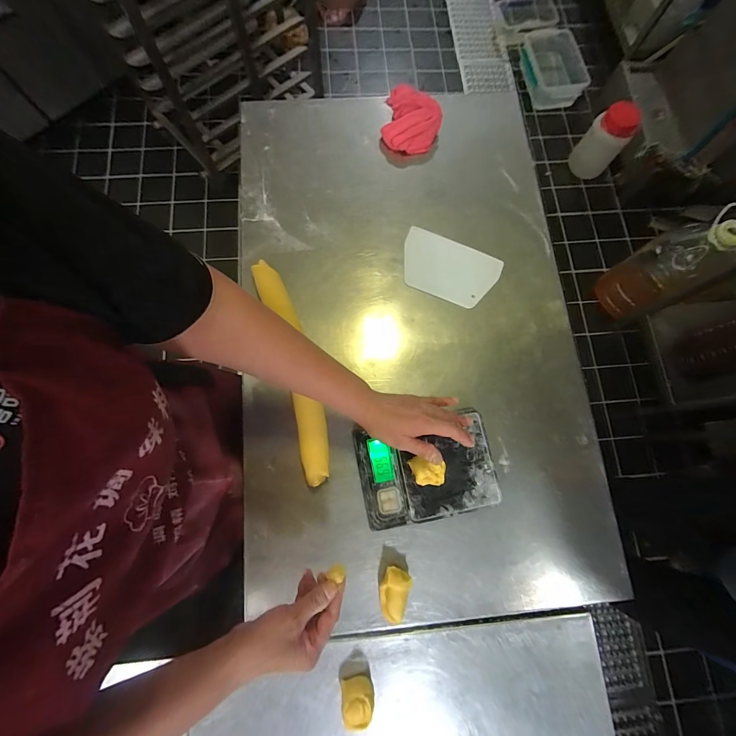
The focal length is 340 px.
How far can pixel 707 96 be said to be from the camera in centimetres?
131.8

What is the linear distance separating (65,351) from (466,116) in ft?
2.69

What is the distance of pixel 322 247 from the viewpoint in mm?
635

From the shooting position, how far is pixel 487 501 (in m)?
0.51

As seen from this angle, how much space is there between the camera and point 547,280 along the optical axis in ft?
2.09

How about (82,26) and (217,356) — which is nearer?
(217,356)

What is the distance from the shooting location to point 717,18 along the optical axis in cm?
126.1

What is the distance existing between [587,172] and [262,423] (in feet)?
5.99

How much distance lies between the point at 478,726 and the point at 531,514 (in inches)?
11.36

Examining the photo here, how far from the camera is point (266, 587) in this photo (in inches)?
19.98

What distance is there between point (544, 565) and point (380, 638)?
27.0 cm

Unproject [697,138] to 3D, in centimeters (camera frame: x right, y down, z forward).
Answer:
(125.0, -87.1, 128.8)

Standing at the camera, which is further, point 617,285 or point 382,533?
point 617,285

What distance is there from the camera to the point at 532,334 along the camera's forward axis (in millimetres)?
608

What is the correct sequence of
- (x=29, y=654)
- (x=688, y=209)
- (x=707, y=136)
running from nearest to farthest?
(x=29, y=654) < (x=707, y=136) < (x=688, y=209)

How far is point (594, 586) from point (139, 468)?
637 millimetres

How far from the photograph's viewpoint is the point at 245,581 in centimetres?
50.8

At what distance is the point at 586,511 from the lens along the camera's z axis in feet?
1.79

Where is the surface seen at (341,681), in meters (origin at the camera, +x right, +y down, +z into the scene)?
(-0.038, 0.439, 0.476)

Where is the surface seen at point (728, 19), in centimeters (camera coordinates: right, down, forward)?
(131.0, -127.0, 123.5)

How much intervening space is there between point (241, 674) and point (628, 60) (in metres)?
2.45

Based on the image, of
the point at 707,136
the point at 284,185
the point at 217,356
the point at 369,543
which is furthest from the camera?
the point at 707,136

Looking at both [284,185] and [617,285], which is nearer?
[284,185]
